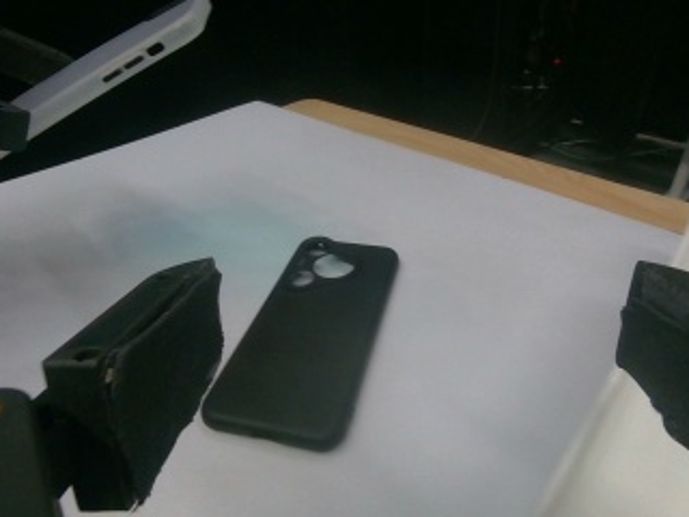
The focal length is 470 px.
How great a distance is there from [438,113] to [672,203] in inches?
50.23

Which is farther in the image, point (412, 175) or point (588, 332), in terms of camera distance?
point (412, 175)

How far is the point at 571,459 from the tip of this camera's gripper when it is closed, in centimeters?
6.2

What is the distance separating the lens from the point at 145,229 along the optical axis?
41.5 cm

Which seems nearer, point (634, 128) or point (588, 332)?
point (588, 332)

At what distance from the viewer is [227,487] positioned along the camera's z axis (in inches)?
8.65

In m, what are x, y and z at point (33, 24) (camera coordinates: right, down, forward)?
(-0.635, -0.479, 0.989)

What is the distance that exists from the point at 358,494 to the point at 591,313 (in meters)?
0.184

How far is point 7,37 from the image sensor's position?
11.27 inches

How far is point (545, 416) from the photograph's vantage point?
233 mm

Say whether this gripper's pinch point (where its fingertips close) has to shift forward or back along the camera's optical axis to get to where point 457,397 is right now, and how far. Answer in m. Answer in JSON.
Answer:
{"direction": "forward", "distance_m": 0.136}

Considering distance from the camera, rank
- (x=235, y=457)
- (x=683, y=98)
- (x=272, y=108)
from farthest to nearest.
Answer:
(x=683, y=98), (x=272, y=108), (x=235, y=457)

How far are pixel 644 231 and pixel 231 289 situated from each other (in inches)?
12.63

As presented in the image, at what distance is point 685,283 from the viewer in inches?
3.05

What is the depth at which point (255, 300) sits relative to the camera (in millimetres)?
326

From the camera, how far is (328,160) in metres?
0.504

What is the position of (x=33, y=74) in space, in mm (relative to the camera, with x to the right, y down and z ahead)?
(-191, -113, 297)

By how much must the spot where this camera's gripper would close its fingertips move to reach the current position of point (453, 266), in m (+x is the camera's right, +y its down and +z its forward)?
(0.064, -0.001, 0.227)

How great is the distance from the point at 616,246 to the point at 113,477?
0.367 metres

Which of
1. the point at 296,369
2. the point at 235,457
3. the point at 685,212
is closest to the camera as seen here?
the point at 235,457

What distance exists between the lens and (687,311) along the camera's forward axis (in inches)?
2.82

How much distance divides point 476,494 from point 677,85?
1.936 meters

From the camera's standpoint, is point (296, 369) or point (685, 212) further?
point (685, 212)

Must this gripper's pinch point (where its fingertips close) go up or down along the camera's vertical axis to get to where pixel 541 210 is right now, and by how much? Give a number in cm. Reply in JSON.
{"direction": "up", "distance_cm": 4.8}

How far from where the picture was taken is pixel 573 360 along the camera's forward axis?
26.0 centimetres

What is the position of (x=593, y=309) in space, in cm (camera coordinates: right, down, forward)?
(16.0, 3.3, 29.2)

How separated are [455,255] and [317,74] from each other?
4.679 ft
